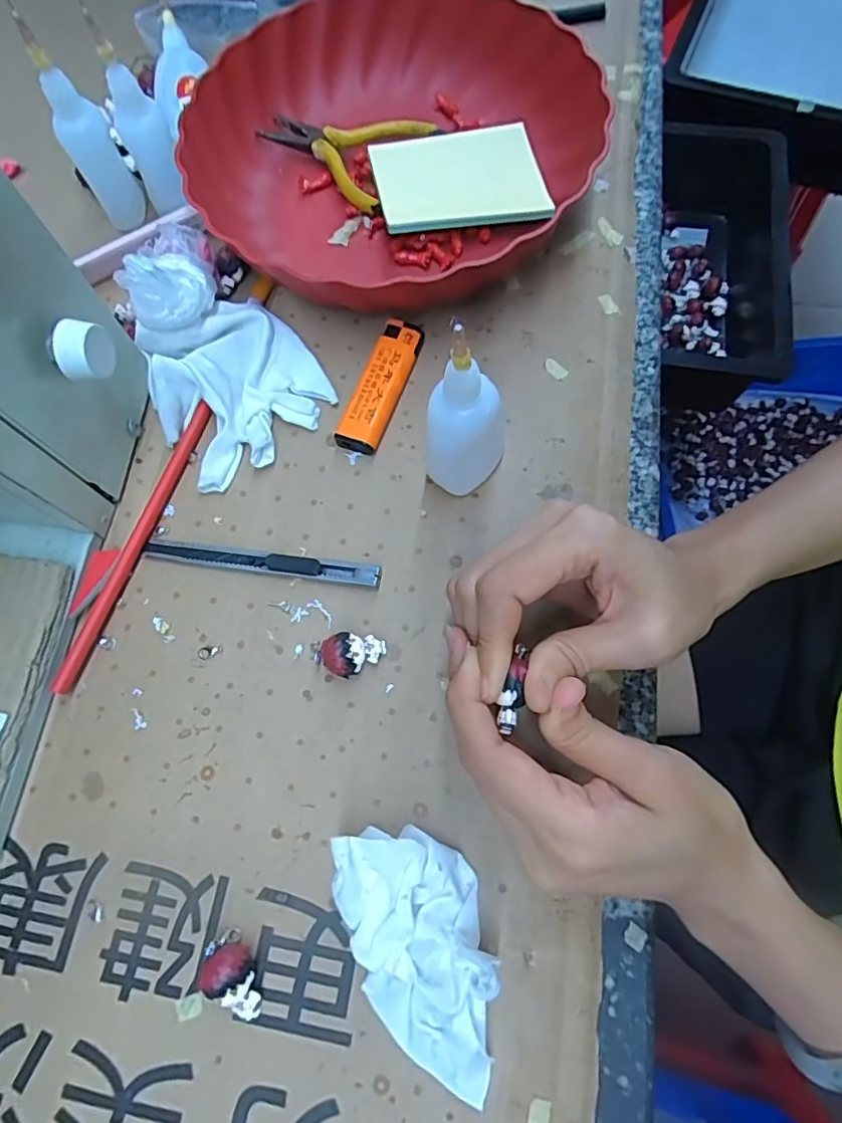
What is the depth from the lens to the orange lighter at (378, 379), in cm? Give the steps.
Opposite edges: (411, 323), (351, 451)
Real size across the line of sight ≈ 7.8 cm
Apparent size = √((411 - 351)² + (451 - 323)²) = 141 px
Focal length ≈ 570 px
Distance = focal length × real size / apparent size = 570 × 7.8 / 141 = 31.5 cm
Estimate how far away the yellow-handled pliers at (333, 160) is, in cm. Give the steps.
Opposite edges: (257, 131), (439, 130)
Real size across the line of sight ≈ 11.6 cm
Apparent size = √((439 - 257)² + (131 - 130)²) = 182 px
Distance = focal length × real size / apparent size = 570 × 11.6 / 182 = 36.3 cm
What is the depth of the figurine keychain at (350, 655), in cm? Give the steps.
Opposite edges: (315, 655), (385, 655)
Real size across the line of sight ≈ 3.3 cm
Apparent size = 385 - 315 = 70 px
Distance = focal length × real size / apparent size = 570 × 3.3 / 70 = 26.9 cm
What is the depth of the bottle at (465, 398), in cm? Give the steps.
Opposite edges: (459, 322), (459, 497)
Real size across the line of sight ≈ 8.0 cm
Apparent size = 497 - 322 = 175 px
Distance = focal length × real size / apparent size = 570 × 8.0 / 175 = 26.1 cm
